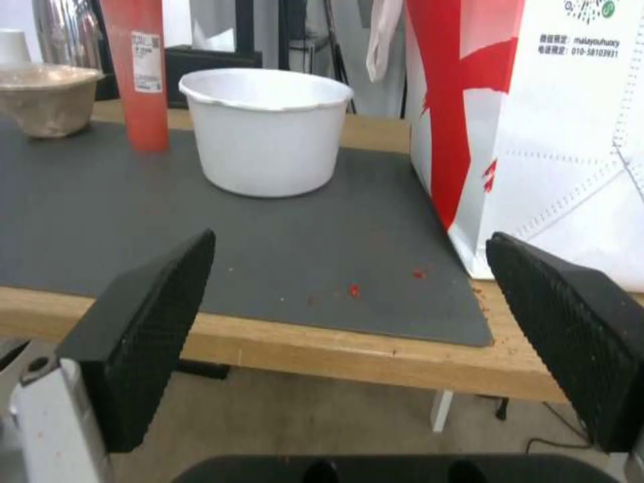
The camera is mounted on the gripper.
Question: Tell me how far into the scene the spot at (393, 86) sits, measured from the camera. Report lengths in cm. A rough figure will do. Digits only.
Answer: 302

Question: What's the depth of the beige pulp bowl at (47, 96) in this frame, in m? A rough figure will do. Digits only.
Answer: 0.48

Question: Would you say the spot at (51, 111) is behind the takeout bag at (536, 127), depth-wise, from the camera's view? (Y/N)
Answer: Y

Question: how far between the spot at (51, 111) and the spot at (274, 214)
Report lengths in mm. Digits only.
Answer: 397

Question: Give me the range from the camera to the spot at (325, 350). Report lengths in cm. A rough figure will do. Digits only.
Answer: 22

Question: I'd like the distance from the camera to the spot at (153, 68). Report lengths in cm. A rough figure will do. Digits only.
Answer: 47

